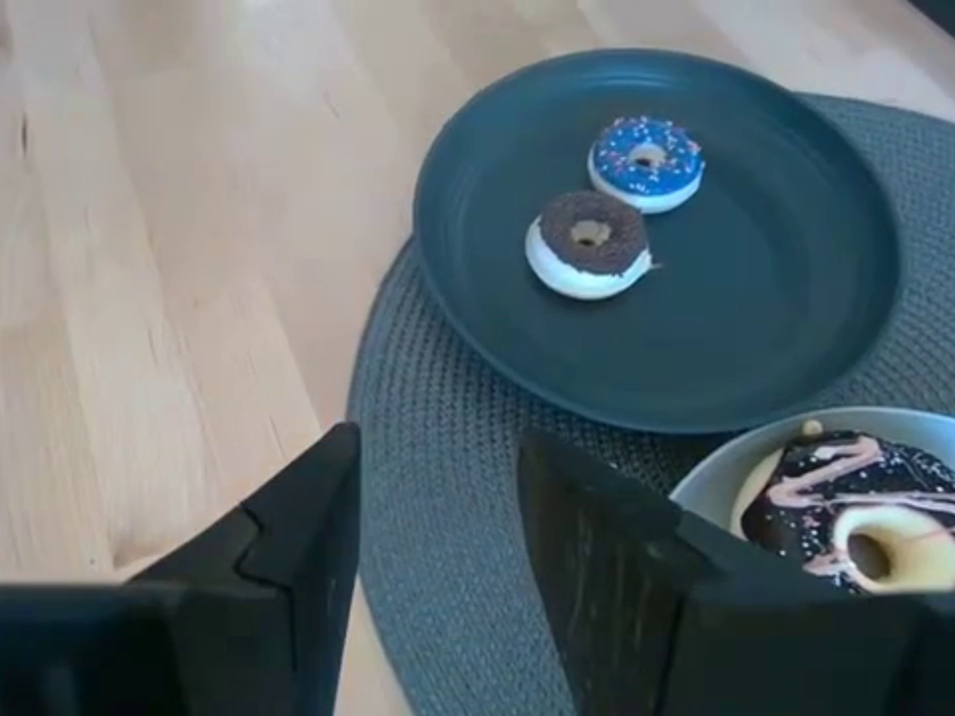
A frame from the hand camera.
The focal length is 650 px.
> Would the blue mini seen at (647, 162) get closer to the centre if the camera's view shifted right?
yes
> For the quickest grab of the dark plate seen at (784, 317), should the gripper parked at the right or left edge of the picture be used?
right
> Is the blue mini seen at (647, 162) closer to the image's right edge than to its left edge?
yes
